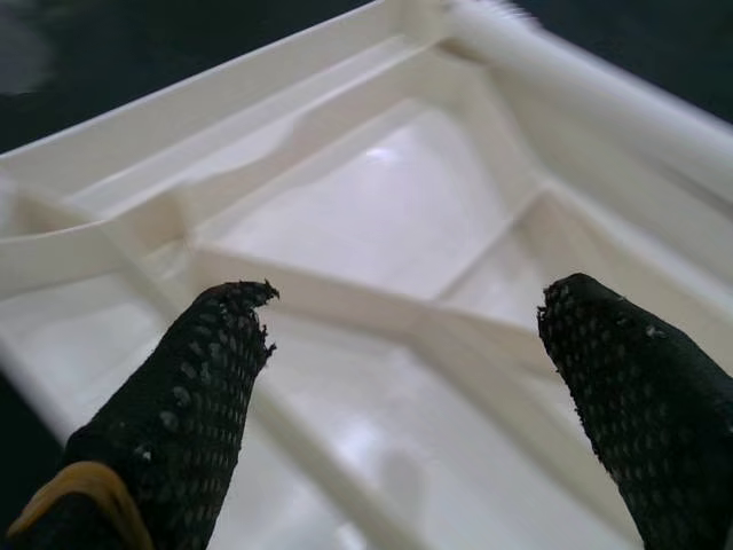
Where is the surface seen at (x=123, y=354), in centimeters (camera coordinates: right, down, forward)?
(-8.5, 2.9, 16.2)

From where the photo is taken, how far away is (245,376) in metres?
0.084

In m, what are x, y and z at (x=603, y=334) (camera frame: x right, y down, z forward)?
(0.041, 0.011, 0.080)

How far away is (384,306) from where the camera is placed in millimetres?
195

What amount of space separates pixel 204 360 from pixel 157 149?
175 millimetres

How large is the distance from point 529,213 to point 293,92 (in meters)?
0.145

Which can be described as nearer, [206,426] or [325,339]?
[206,426]

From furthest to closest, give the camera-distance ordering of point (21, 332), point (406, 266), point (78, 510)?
point (406, 266) → point (21, 332) → point (78, 510)

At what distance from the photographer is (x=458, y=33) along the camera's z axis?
0.276 metres

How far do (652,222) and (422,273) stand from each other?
0.440 ft

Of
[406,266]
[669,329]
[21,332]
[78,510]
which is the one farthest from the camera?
[406,266]

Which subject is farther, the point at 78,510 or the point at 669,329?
the point at 669,329

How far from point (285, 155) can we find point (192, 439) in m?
0.190

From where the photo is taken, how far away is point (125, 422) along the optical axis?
5.8cm

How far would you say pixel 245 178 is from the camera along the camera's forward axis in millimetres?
221

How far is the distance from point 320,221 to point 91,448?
172 millimetres

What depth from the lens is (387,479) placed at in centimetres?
16.5

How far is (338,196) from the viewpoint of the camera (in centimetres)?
23.3

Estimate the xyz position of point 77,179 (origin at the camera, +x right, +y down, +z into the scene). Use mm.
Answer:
(-119, -38, 191)

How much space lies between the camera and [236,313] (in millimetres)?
84

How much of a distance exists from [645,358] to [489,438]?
0.121 m

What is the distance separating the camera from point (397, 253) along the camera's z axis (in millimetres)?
222

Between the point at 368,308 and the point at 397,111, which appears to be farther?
the point at 397,111
